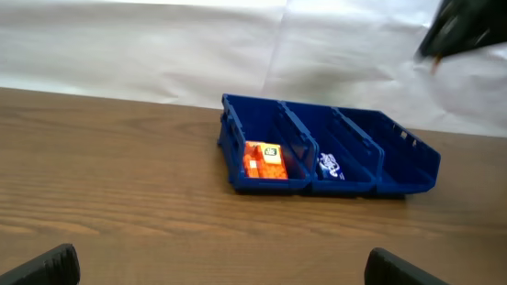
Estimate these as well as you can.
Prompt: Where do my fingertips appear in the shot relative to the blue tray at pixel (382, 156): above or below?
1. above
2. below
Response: 2

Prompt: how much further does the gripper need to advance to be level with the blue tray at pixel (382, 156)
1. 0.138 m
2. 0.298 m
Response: 2

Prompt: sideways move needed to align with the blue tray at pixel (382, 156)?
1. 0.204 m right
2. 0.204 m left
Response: 1

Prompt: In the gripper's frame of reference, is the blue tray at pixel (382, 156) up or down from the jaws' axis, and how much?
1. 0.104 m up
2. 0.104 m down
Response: 2

